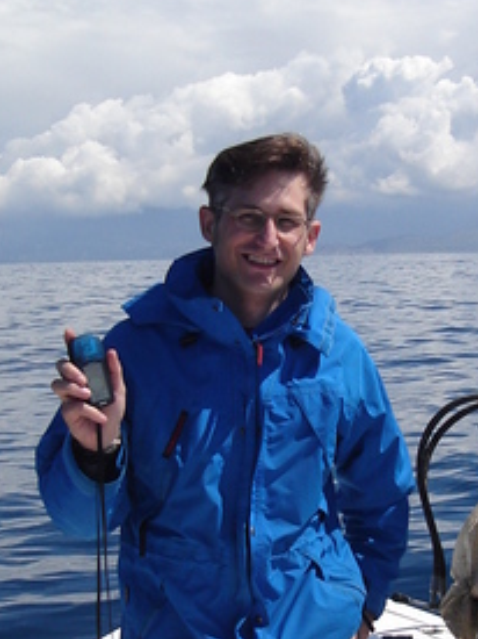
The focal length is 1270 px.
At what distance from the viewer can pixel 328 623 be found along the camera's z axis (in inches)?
99.9

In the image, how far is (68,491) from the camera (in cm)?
244

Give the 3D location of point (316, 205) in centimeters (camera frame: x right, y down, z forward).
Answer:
(16, -23, 263)

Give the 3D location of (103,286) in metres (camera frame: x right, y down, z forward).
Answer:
(-4.56, -1.06, 43.65)

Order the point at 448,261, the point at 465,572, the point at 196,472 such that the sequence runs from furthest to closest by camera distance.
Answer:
1. the point at 448,261
2. the point at 465,572
3. the point at 196,472

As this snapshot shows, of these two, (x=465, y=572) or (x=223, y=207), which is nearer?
(x=223, y=207)

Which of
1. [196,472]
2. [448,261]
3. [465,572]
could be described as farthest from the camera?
[448,261]

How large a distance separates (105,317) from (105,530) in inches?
1048

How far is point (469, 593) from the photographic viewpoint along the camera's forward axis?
363 cm

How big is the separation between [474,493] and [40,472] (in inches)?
332

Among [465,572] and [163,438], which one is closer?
[163,438]

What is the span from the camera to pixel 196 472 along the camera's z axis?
245 cm

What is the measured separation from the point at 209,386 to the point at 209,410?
48 millimetres

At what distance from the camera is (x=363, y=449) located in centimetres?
275

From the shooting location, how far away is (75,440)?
2.41 meters

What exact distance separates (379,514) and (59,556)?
7.11 meters

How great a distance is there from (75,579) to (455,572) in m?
5.67

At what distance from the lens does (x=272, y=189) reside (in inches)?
98.9

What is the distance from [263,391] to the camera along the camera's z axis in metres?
2.51

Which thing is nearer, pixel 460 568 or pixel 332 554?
pixel 332 554

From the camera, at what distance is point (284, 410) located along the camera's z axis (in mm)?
2530

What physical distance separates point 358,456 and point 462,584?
3.60ft

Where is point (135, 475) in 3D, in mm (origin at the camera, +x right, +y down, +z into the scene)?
(-205, 310, 2531)
